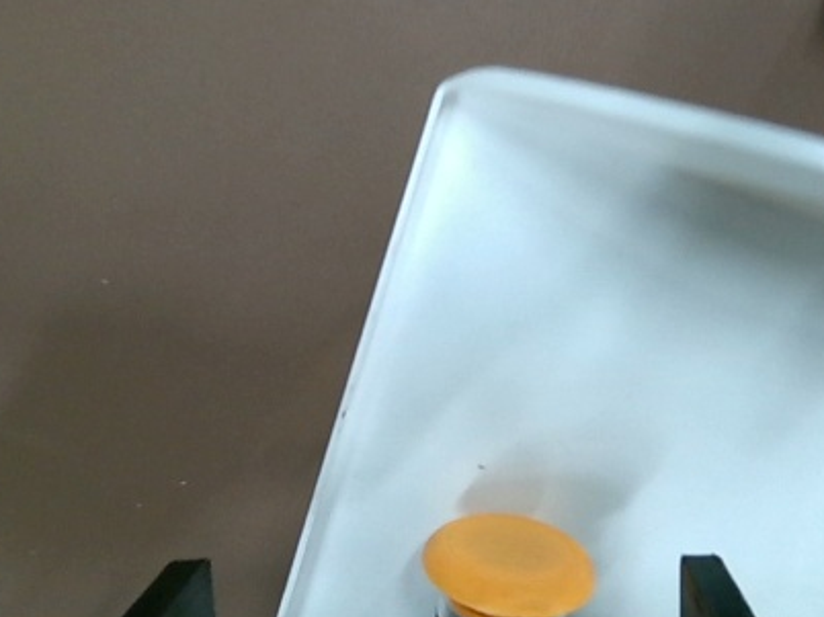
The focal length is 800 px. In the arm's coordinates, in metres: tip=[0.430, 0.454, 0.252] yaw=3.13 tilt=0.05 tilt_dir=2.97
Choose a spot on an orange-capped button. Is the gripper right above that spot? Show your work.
Orange-capped button: pixel (509, 568)
Going straight down, the gripper lands at: (447, 561)
Error right in the image ≈ 0.013 m
Error up in the image ≈ -0.002 m
Image right, in the arm's axes = (cos(yaw), sin(yaw)) = (cos(3.13), sin(3.13)) = (-1.000, 0.012)
Image up, in the arm's axes = (-sin(yaw), cos(yaw)) = (-0.012, -1.000)
Move = error right × image right + error up × image up = 0.013 × (-1.000, 0.012) + (-0.002) × (-0.012, -1.000) = (-0.013, 0.002) m
New position = tip + move = (0.430, 0.454) + (-0.013, 0.002) = (0.417, 0.456) m
Distance to move = √((-0.013)² + 0.002²) = 0.013 m
Lined up (within 0.02 m)? 0.013 < 0.02, so yes
